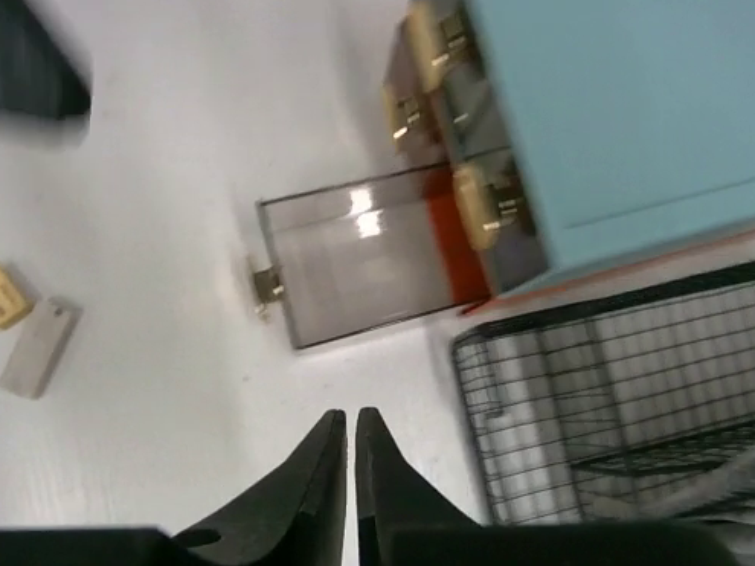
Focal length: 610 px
1. Could you estimate how far the small beige eraser at (46, 328) is from the camera, in cm? Return JSON.
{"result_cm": 34.1}
2. In the real world, how long is the small beige eraser at (46, 328), in cm? Return JSON.
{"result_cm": 5.6}
3. the small beige eraser at (46, 328), width
Measure in cm. Return JSON.
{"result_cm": 2.4}
